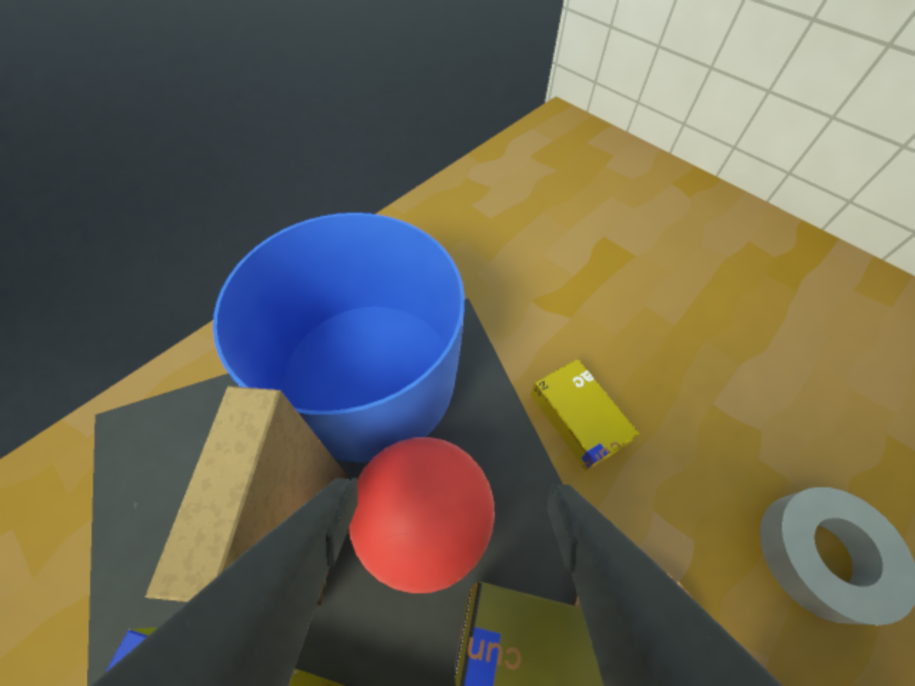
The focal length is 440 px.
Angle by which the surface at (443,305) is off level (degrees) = 87
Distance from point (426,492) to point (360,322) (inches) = 6.1
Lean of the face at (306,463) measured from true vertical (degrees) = 0
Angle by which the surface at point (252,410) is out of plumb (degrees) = 90
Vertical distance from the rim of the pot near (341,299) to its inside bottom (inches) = 3.2
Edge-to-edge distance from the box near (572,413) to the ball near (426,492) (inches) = 2.4
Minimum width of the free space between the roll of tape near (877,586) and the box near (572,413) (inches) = 3.2
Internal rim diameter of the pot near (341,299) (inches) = 4.6
